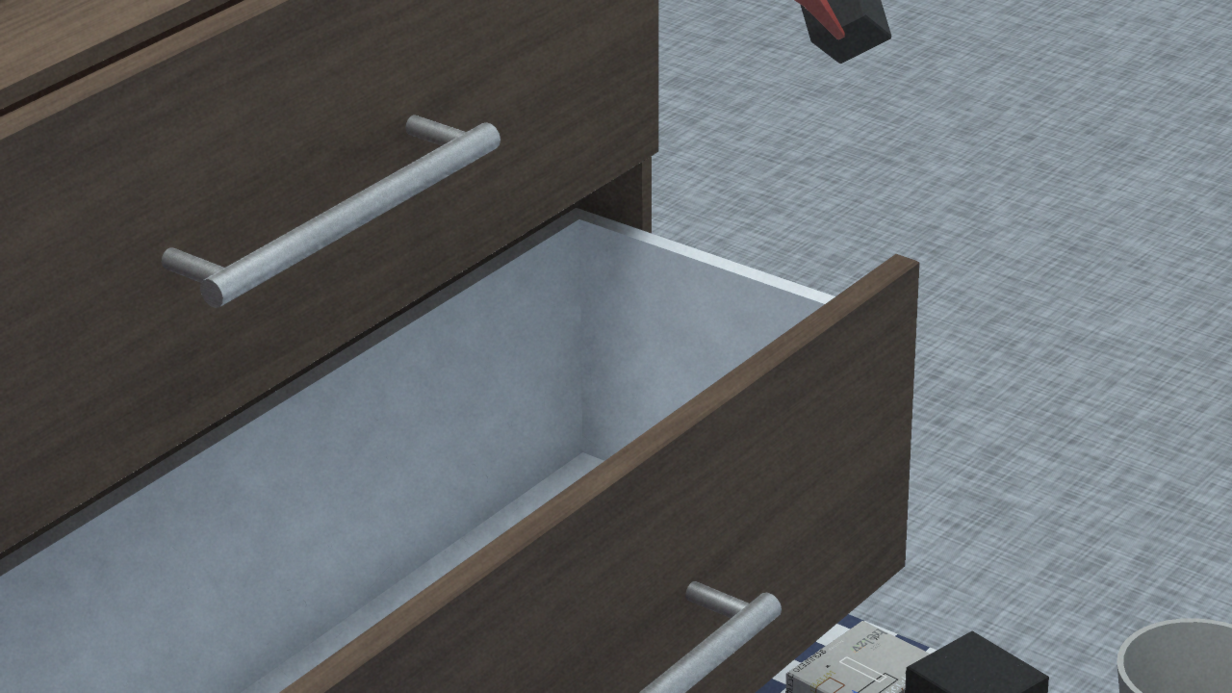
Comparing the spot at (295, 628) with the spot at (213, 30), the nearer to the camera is the spot at (213, 30).
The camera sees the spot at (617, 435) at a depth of 5 feet.
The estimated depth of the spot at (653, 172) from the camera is 13 feet.
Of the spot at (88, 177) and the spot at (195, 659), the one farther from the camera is the spot at (195, 659).
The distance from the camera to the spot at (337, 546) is 4 feet.
